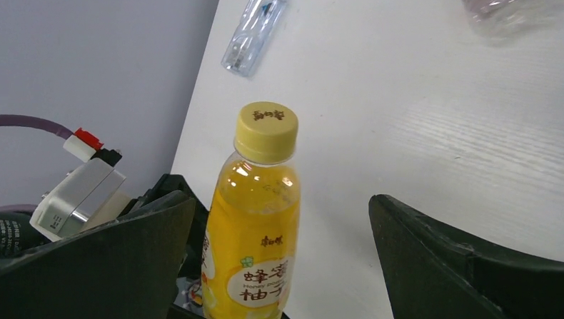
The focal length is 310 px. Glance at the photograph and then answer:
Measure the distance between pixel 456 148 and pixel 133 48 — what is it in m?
0.67

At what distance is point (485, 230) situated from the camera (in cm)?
30.1

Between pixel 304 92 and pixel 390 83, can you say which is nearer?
pixel 390 83

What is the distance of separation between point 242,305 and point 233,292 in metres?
0.01

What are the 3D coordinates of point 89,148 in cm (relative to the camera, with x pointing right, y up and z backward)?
(-12.6, 0.7, -20.2)

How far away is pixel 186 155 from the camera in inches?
29.29

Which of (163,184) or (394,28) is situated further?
(394,28)

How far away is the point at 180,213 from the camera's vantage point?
133 mm

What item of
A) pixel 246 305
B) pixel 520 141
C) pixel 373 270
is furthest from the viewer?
pixel 373 270

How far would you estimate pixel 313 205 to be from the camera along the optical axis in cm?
45.7

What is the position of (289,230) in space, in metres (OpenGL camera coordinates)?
(0.004, -0.040, -0.176)

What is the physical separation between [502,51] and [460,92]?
0.173 feet

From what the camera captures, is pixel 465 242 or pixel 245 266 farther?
pixel 245 266

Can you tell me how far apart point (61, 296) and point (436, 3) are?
17.00 inches

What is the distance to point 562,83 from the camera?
10.74 inches

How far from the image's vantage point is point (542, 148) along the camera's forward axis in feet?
0.91

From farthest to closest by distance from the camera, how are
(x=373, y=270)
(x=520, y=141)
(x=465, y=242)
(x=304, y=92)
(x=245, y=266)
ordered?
(x=304, y=92) → (x=373, y=270) → (x=520, y=141) → (x=245, y=266) → (x=465, y=242)

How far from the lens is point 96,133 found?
69.2cm

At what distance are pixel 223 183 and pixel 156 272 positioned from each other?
0.208 feet

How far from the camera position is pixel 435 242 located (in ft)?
0.28

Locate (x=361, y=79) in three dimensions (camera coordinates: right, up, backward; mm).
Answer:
(110, 110, -422)

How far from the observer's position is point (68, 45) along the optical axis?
60.3 cm

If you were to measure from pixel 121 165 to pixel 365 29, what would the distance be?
63.8 centimetres
